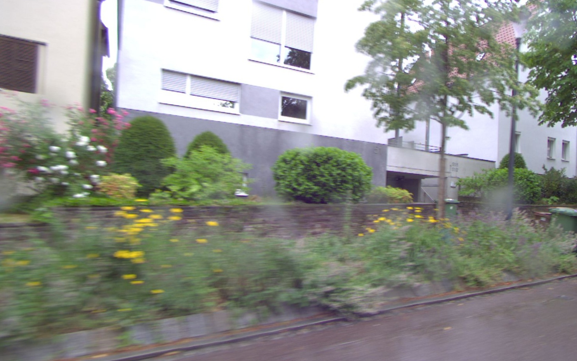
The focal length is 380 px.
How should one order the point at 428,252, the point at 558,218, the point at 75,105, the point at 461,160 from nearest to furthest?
the point at 428,252, the point at 558,218, the point at 75,105, the point at 461,160

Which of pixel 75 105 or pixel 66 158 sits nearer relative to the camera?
pixel 66 158

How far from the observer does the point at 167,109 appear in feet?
41.1

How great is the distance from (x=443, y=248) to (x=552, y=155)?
20626mm

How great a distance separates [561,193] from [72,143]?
60.8 ft

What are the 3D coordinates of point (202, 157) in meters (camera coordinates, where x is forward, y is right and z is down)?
(9.09, -1.99, -0.51)

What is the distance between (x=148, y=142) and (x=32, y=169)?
2.33 metres

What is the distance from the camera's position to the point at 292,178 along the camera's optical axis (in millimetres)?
10764

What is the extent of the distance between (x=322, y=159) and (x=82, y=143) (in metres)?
5.79

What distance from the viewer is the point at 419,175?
63.5 ft

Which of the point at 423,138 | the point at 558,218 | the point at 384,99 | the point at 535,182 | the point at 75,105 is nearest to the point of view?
the point at 384,99

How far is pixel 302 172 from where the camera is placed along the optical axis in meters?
10.7

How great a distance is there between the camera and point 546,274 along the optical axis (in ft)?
21.3

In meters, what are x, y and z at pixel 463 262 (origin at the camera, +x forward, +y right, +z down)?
(5.87, 2.77, 1.25)

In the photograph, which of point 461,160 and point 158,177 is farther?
point 461,160

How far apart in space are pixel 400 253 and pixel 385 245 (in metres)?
0.68

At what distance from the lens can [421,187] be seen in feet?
70.2

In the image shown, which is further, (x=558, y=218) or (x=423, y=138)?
(x=423, y=138)

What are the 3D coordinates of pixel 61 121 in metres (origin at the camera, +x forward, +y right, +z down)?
(11.37, -6.41, -1.59)

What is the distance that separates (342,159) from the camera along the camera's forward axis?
35.0ft

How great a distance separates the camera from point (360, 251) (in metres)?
6.06

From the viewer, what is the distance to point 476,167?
18739 mm

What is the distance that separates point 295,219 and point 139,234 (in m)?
4.94
